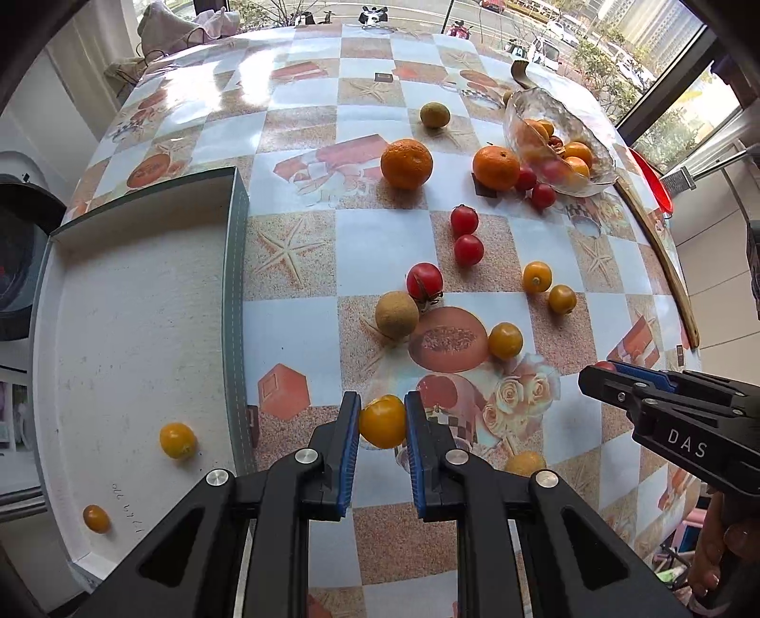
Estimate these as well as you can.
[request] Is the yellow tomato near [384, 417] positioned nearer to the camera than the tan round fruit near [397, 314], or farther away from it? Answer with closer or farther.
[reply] closer
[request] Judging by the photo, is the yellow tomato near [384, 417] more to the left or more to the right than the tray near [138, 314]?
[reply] right
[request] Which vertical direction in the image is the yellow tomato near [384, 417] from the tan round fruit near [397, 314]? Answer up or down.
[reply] down
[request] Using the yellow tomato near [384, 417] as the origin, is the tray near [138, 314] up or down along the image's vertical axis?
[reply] up
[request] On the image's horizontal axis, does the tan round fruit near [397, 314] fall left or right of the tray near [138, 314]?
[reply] right
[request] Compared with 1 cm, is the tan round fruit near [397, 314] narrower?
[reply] Nope
